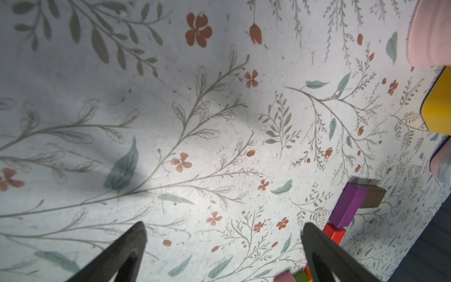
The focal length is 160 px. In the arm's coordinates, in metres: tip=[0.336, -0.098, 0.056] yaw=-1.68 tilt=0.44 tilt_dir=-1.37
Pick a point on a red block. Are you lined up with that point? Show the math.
Red block: pixel (336, 233)
Where the gripper would land: (205, 191)
Error right in the image ≈ 0.178 m
Error up in the image ≈ -0.107 m
Image right, in the arm's axes = (cos(yaw), sin(yaw)) = (cos(-1.68), sin(-1.68)) = (-0.109, -0.994)
Image up, in the arm's axes = (-sin(yaw), cos(yaw)) = (0.994, -0.109)
Move = error right × image right + error up × image up = 0.178 × (-0.109, -0.994) + (-0.107) × (0.994, -0.109) = (-0.126, -0.165) m
New position = tip + move = (0.336, -0.098) + (-0.126, -0.165) = (0.210, -0.263) m
Length of the move = √((-0.126)² + (-0.165)²) = 0.208 m
Lined up (within 0.02 m)? 0.208 ≥ 0.02, so no
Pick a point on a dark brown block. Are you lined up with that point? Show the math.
Dark brown block: pixel (376, 193)
Where the gripper would land: (205, 191)
Error right in the image ≈ 0.247 m
Error up in the image ≈ -0.063 m
Image right, in the arm's axes = (cos(yaw), sin(yaw)) = (cos(-1.68), sin(-1.68)) = (-0.109, -0.994)
Image up, in the arm's axes = (-sin(yaw), cos(yaw)) = (0.994, -0.109)
Move = error right × image right + error up × image up = 0.247 × (-0.109, -0.994) + (-0.063) × (0.994, -0.109) = (-0.090, -0.239) m
New position = tip + move = (0.336, -0.098) + (-0.090, -0.239) = (0.246, -0.337) m
Length of the move = √((-0.090)² + (-0.239)²) = 0.255 m
Lined up (within 0.02 m)? 0.255 ≥ 0.02, so no
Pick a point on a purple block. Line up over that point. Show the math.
Purple block: pixel (353, 196)
Where the gripper would land: (205, 191)
Error right in the image ≈ 0.193 m
Error up in the image ≈ -0.053 m
Image right, in the arm's axes = (cos(yaw), sin(yaw)) = (cos(-1.68), sin(-1.68)) = (-0.109, -0.994)
Image up, in the arm's axes = (-sin(yaw), cos(yaw)) = (0.994, -0.109)
Move = error right × image right + error up × image up = 0.193 × (-0.109, -0.994) + (-0.053) × (0.994, -0.109) = (-0.074, -0.186) m
New position = tip + move = (0.336, -0.098) + (-0.074, -0.186) = (0.262, -0.284) m
Length of the move = √((-0.074)² + (-0.186)²) = 0.200 m
Lined up before moving (within 0.02 m)? 0.200 ≥ 0.02, so no
